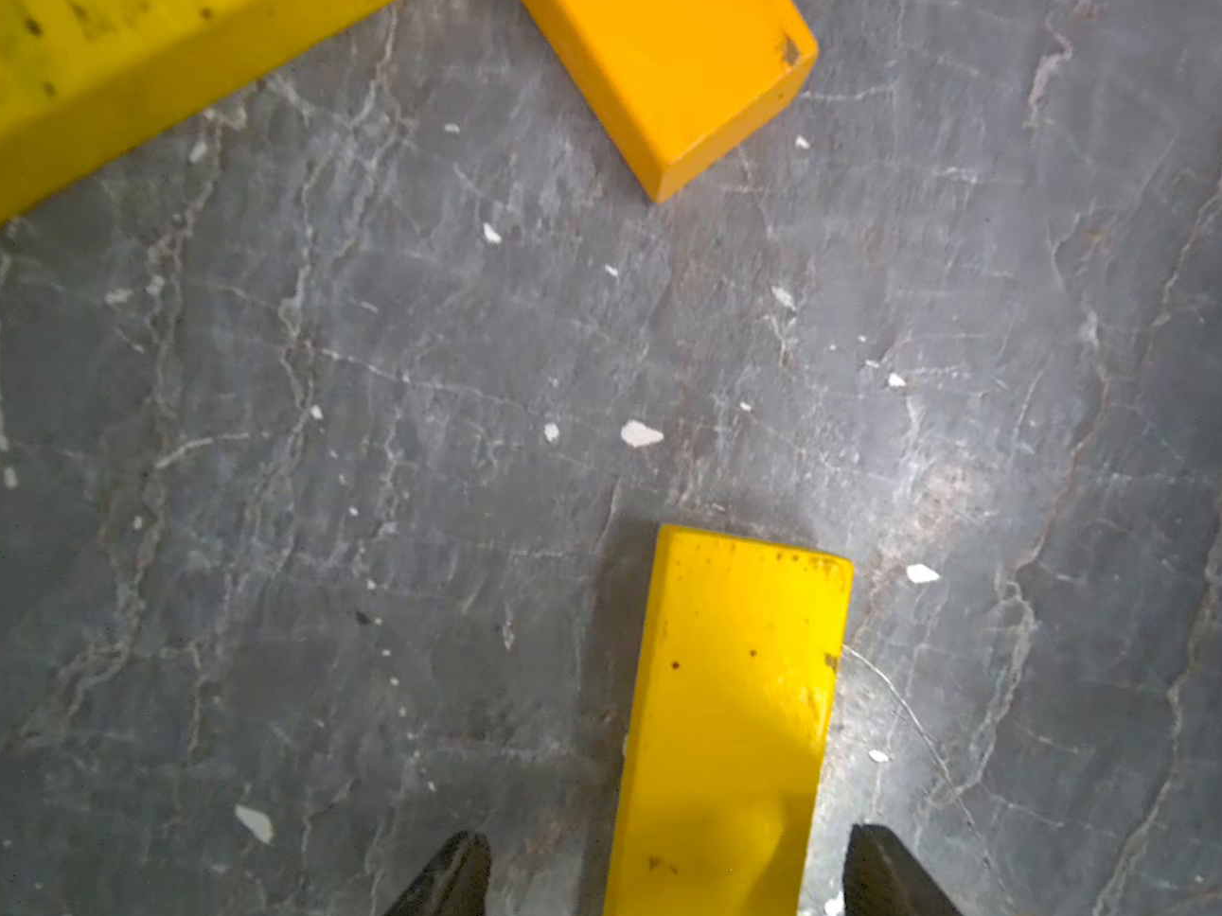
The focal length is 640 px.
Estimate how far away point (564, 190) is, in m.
0.098
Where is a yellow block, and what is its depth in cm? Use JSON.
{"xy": [744, 604], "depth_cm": 9.2}
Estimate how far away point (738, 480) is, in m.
0.106
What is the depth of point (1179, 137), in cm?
11.5
